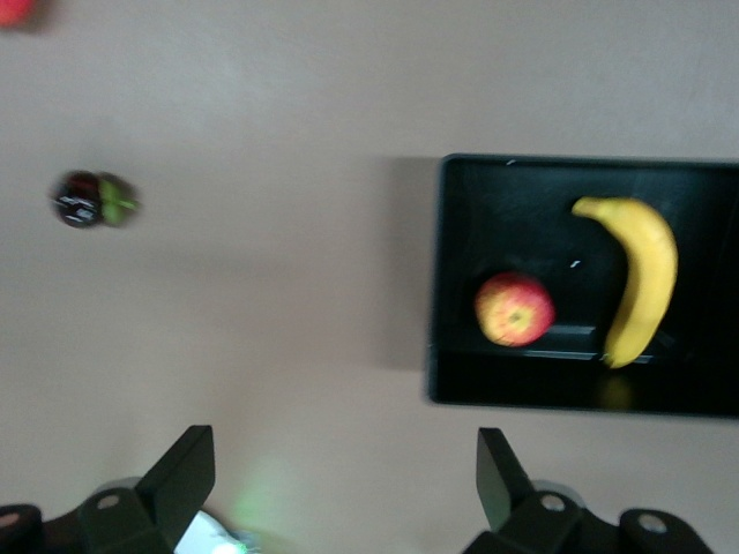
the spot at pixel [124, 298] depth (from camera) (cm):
55
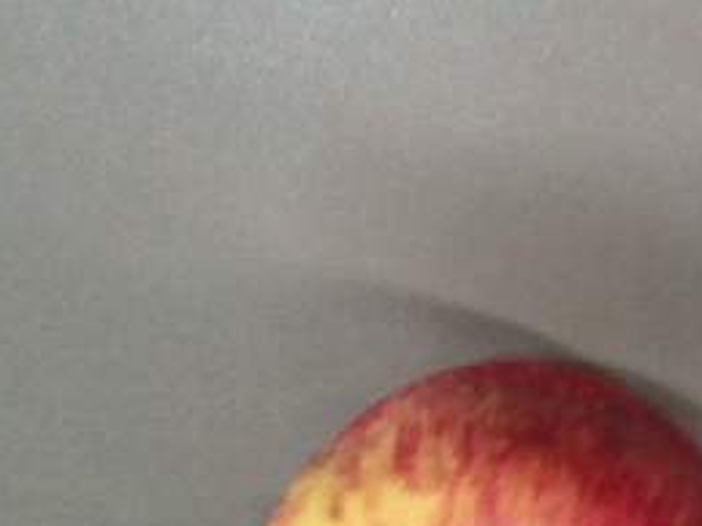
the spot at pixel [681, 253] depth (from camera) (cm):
16
